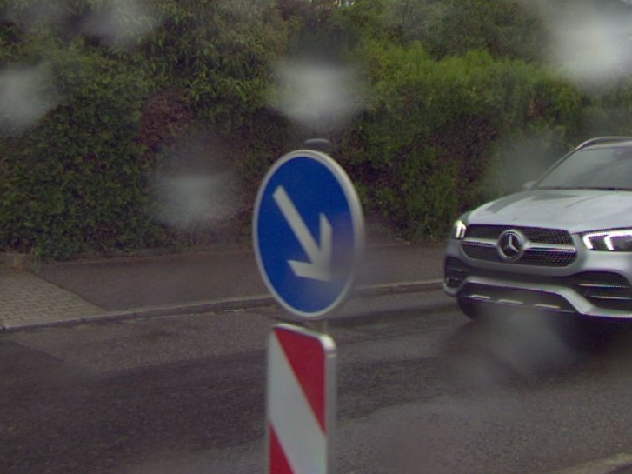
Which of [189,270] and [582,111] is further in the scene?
[582,111]

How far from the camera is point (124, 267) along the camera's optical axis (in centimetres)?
980

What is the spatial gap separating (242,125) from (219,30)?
53.6 inches

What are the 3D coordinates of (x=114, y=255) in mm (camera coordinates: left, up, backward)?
(2553, -230, -10594)

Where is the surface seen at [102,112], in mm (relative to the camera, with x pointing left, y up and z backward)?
(2685, 1487, -10408)

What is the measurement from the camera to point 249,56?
12.1m

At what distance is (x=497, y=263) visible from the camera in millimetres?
8147

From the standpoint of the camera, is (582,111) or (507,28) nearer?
(582,111)

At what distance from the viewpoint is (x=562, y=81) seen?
1711 centimetres

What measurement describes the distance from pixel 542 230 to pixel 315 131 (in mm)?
5666

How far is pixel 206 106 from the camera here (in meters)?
11.4

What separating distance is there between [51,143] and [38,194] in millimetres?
620

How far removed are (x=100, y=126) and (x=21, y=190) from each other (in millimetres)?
1255

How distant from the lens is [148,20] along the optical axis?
10.9 meters

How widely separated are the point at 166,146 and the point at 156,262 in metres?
1.49

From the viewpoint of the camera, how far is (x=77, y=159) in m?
10.4

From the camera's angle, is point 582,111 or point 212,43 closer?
point 212,43

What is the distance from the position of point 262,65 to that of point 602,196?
5.81 m

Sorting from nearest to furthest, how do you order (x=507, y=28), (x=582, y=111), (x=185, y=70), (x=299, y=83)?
(x=185, y=70) → (x=299, y=83) → (x=582, y=111) → (x=507, y=28)

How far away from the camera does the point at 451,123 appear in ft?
49.2

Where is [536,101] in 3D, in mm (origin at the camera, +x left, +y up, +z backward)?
(-4026, 2460, -16682)

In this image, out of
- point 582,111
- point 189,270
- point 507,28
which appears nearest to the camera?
point 189,270

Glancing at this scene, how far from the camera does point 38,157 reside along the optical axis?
33.1ft
